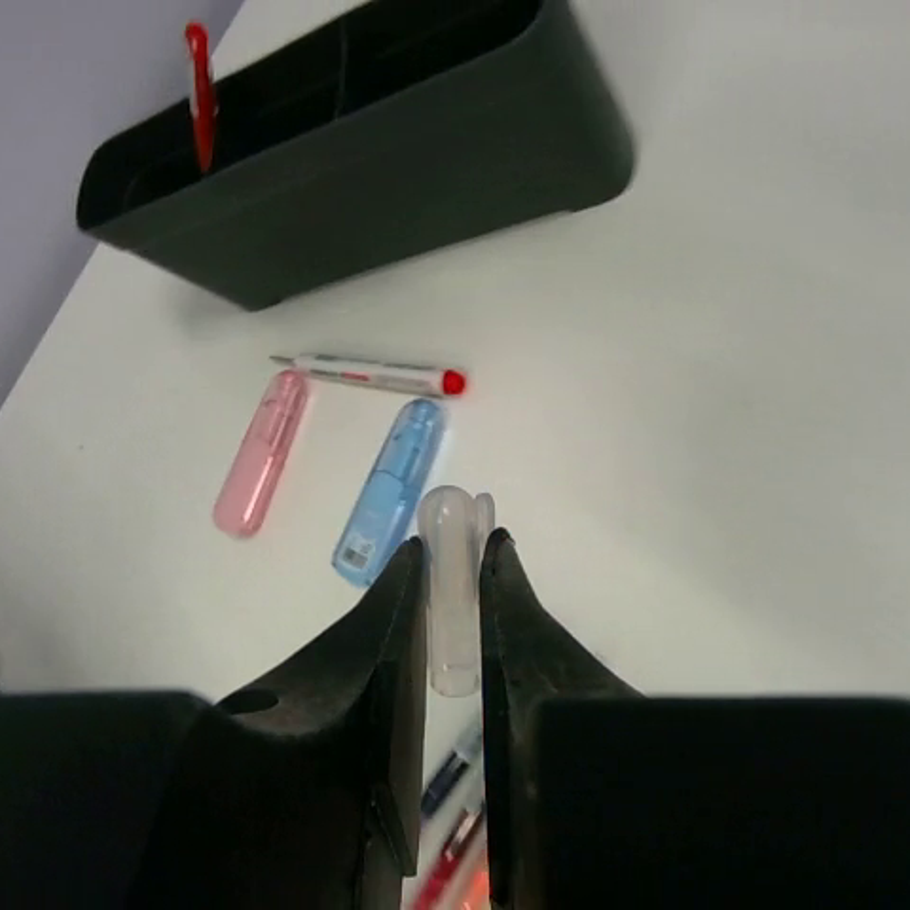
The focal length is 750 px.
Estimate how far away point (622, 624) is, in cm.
27.0
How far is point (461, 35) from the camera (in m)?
0.285
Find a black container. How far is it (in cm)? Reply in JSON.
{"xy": [416, 127], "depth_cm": 27.3}
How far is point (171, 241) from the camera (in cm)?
34.5
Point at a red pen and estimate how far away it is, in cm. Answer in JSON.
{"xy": [198, 36], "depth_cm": 28.3}
